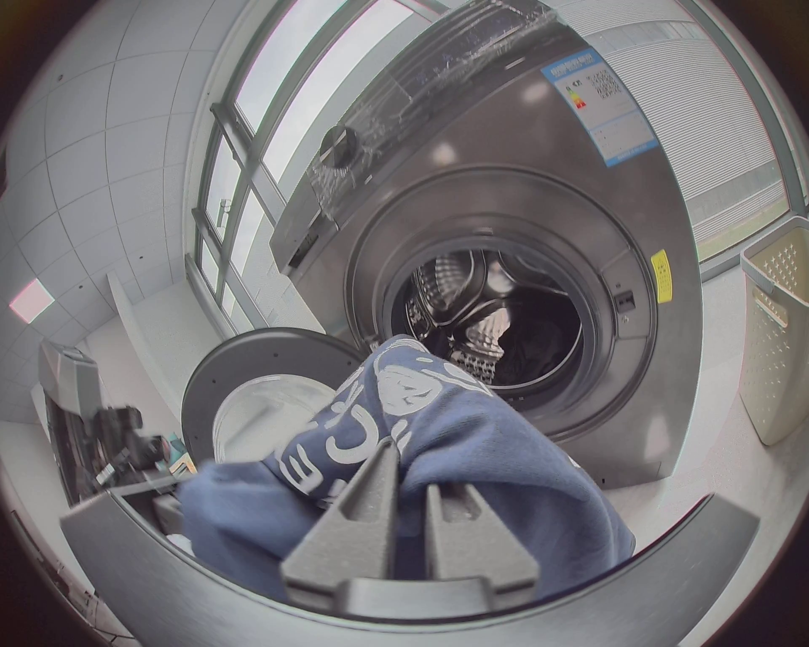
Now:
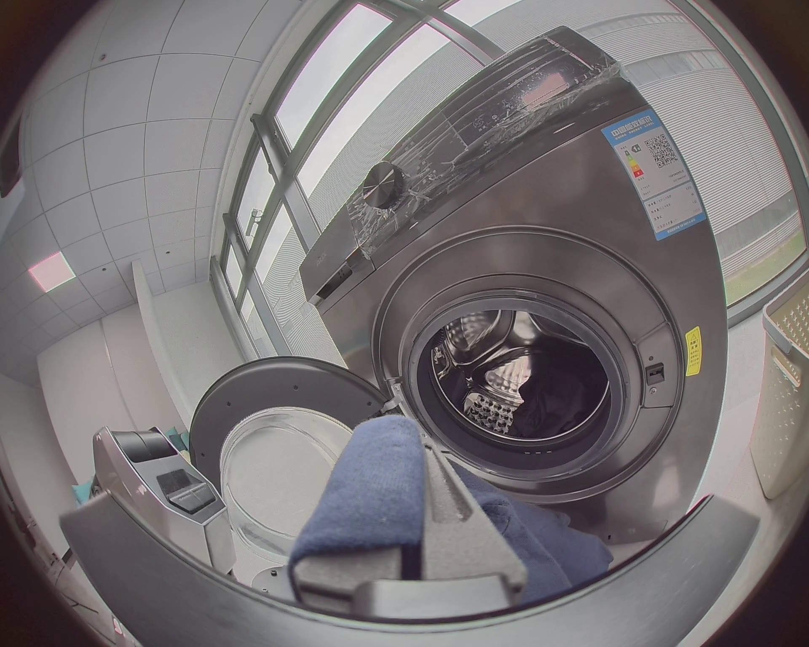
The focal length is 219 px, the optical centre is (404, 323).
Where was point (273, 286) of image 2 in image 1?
[252, 277]
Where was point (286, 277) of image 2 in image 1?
[264, 266]
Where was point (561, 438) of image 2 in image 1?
[541, 381]
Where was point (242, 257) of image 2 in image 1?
[217, 250]
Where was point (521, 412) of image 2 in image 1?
[501, 362]
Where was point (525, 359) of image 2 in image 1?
[503, 312]
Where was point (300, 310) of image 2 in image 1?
[282, 297]
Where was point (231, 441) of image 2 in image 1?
[221, 417]
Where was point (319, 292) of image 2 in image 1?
[290, 262]
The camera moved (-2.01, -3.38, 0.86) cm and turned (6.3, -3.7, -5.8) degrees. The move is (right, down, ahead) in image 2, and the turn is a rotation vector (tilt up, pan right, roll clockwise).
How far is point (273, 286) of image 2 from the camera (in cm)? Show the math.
Same point in image 1: (252, 277)
Lens distortion: too large to triangulate
Depth by eye ≈ 218.0 cm
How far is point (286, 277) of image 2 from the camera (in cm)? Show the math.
Same point in image 1: (264, 266)
Lens distortion: too large to triangulate
Depth by eye ≈ 194.0 cm
